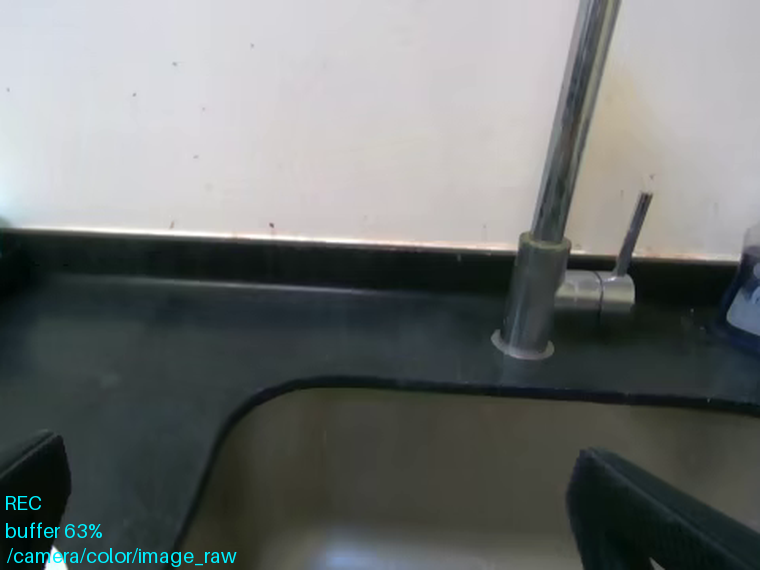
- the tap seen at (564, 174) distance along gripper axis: 277 millimetres
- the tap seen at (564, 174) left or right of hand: right
